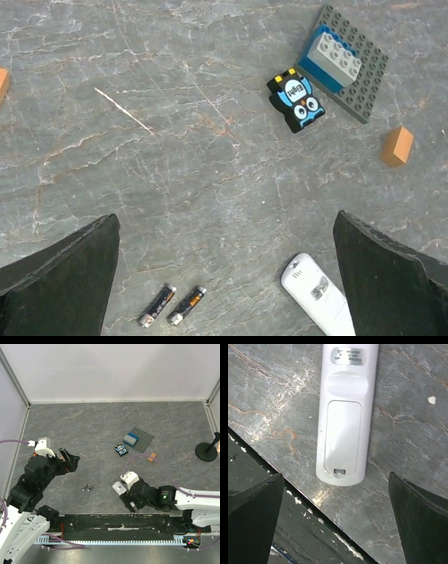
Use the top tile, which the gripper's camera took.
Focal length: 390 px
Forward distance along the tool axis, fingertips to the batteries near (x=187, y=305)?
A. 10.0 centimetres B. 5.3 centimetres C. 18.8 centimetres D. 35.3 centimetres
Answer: B
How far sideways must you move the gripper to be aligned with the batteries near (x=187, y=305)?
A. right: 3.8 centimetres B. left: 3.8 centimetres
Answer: B
